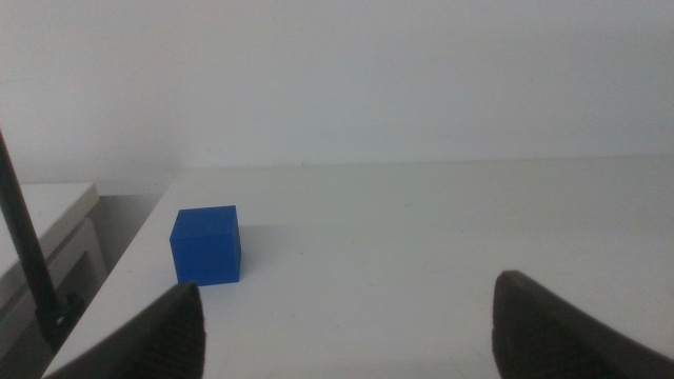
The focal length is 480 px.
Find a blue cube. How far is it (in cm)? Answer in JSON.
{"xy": [206, 245], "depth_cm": 40.1}
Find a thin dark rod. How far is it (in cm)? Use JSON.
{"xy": [25, 253], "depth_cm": 42.6}
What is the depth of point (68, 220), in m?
0.57
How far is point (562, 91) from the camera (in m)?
0.61
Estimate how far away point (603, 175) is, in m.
0.60
